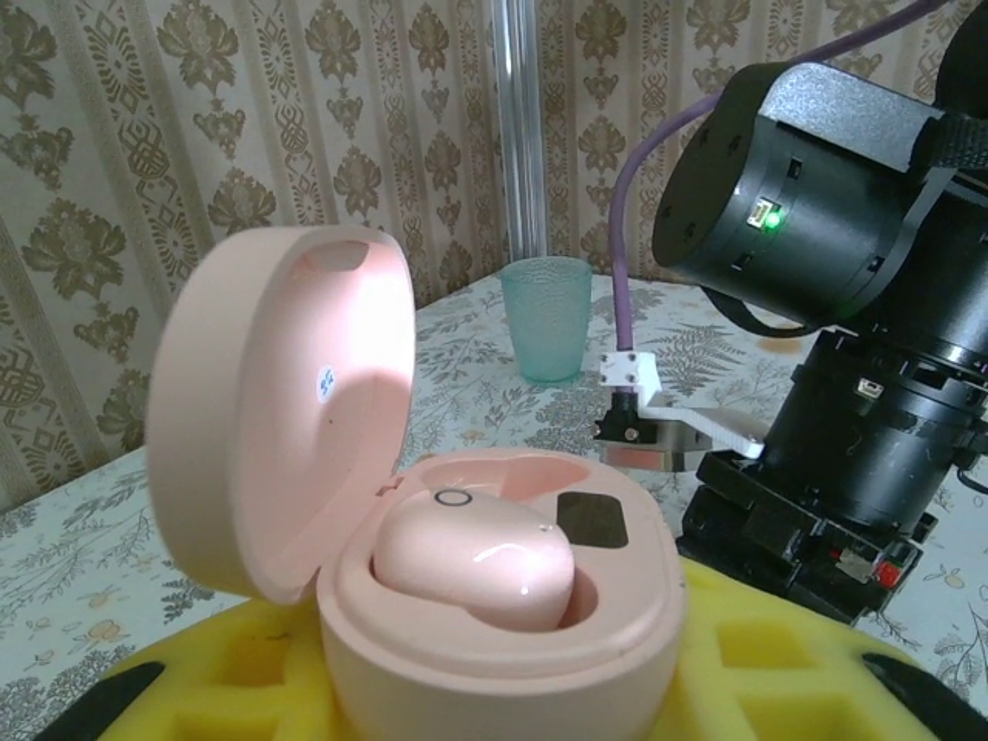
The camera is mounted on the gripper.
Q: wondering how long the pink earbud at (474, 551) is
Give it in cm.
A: Probably 2.1 cm.
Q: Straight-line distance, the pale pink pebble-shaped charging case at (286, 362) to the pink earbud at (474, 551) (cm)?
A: About 3.1 cm, straight-line.
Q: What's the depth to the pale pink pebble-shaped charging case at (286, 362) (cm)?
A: 6.9 cm.
